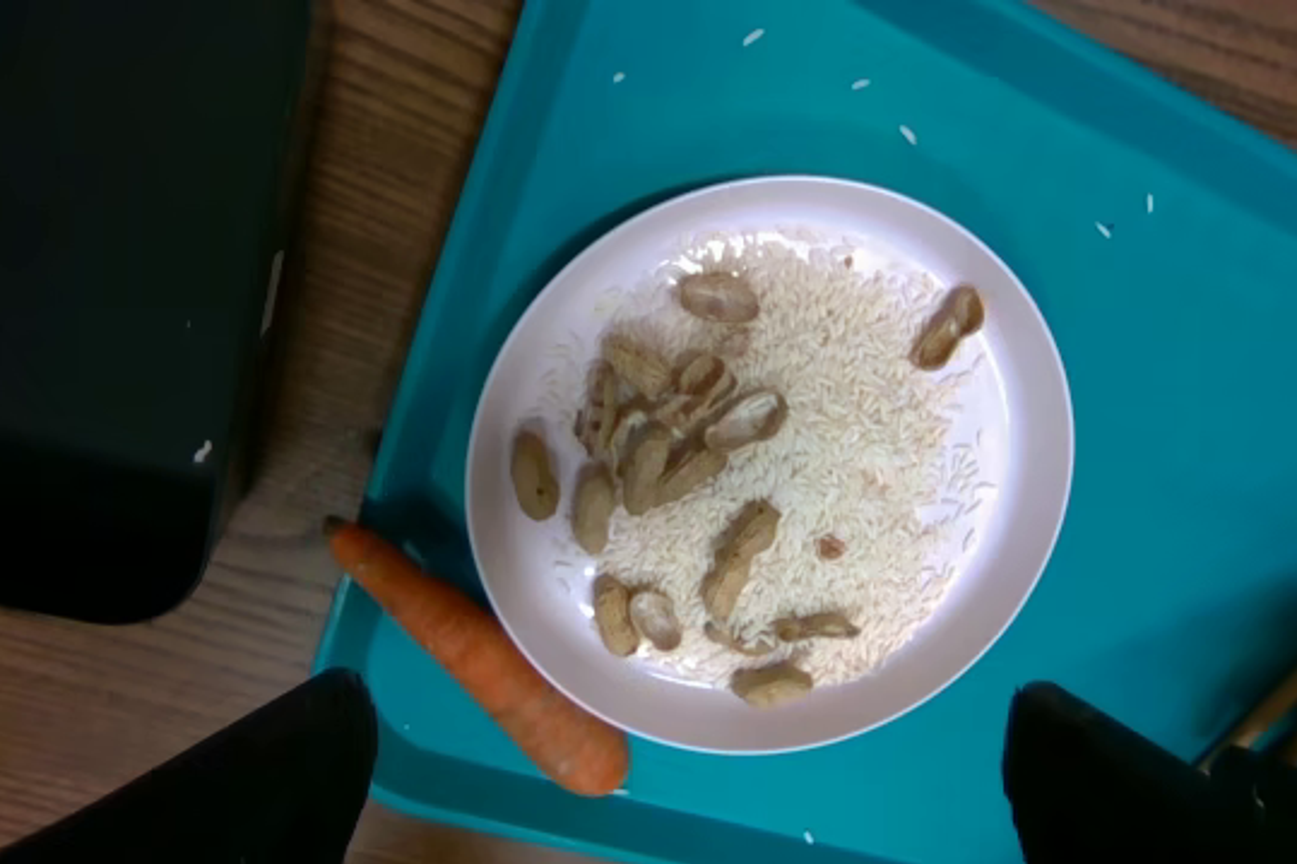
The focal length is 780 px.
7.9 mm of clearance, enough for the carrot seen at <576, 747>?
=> No.
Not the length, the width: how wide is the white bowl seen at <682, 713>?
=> My estimate is 184 mm.
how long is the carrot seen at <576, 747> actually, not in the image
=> Maybe 124 mm.
